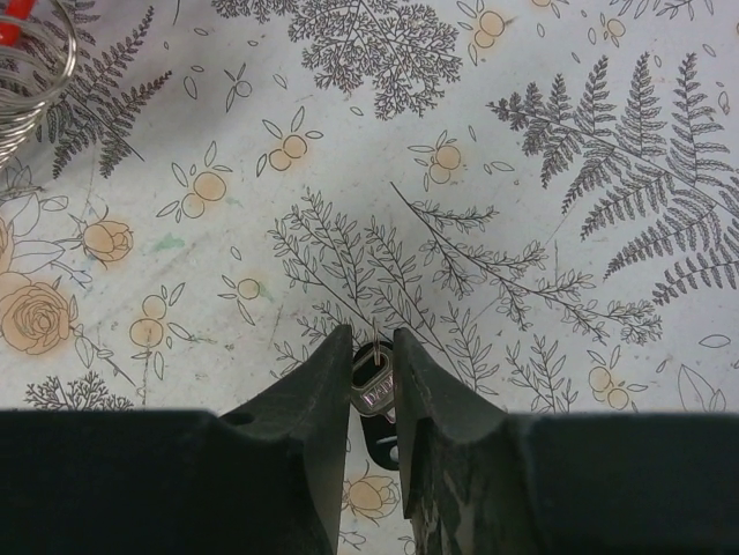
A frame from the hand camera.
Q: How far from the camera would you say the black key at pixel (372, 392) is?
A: Close to 16.9 cm.
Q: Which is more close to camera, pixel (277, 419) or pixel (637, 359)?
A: Pixel (277, 419), it seems.
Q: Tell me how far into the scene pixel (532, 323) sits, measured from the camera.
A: It's about 17.5 cm away.
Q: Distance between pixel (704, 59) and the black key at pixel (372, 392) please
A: They're about 19.2 cm apart.
